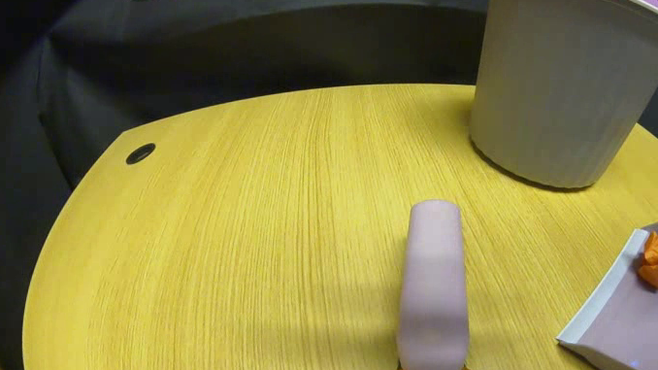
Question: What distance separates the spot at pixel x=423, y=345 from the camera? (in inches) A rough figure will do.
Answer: About 4 inches from the camera.

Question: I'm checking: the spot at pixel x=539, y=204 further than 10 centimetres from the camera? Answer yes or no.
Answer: yes

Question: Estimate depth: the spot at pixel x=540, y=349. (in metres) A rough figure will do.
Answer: 0.13 metres or so.

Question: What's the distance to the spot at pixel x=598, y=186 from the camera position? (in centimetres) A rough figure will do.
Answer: Roughly 25 centimetres.

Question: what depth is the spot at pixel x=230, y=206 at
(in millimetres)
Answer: I'd estimate 275 millimetres.

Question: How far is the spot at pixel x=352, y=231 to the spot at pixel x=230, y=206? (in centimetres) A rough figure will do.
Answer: The distance is about 12 centimetres.

